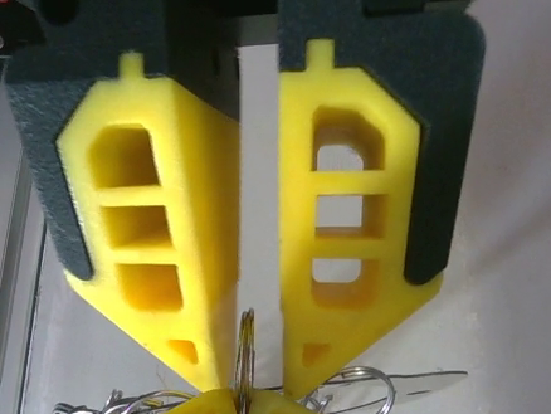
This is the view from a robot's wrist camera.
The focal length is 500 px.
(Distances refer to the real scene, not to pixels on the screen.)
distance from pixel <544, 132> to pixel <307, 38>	32.1 cm
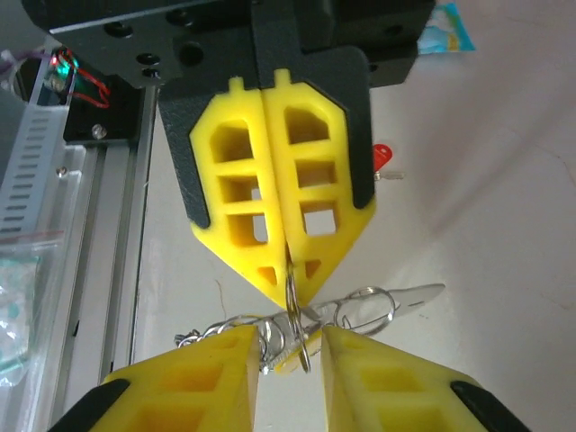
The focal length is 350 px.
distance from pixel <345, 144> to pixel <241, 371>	5.6 cm
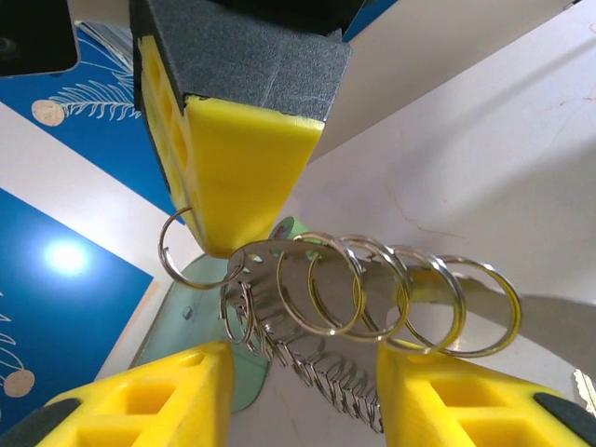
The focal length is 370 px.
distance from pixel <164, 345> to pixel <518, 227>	49.0 cm
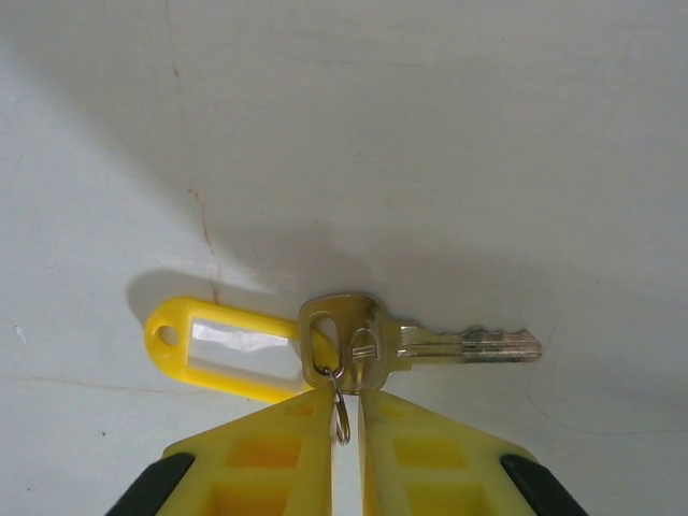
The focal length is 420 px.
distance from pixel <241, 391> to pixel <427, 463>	5.3 cm
